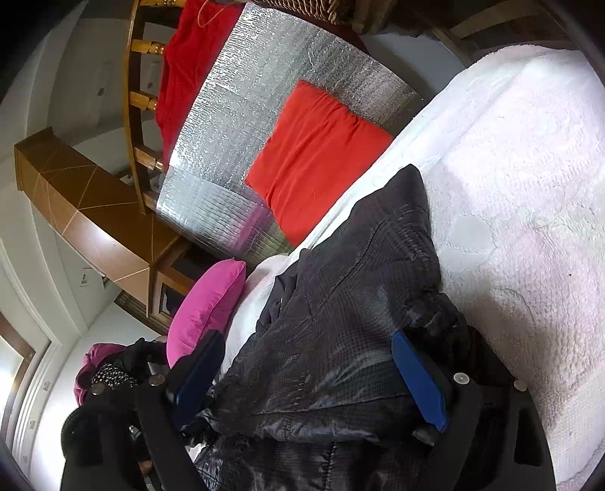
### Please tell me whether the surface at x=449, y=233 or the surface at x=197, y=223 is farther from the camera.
the surface at x=197, y=223

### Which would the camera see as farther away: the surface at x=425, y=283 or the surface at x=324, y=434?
the surface at x=425, y=283

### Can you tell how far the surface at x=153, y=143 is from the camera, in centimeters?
82.8 cm

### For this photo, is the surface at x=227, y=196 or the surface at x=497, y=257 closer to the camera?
the surface at x=497, y=257

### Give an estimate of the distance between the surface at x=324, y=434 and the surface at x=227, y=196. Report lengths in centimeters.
86.1 cm

